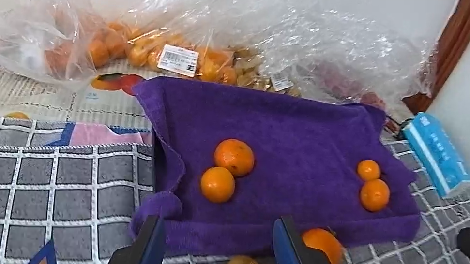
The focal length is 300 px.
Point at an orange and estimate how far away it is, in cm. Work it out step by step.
Location: (218, 183)
Endpoints: (200, 184), (235, 184)
Size in pixels = 235 − 200 = 35 px
Physical size ≈ 3.2 cm
Distance = focal length × physical size / size in pixels = 300 × 3.2 / 35 = 27.4 cm
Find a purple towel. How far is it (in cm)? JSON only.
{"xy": [309, 148], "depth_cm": 38.7}
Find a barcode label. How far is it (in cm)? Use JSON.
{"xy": [180, 61], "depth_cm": 41.3}
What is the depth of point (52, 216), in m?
0.230
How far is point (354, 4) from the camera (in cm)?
49.3
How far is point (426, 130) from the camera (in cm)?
43.6
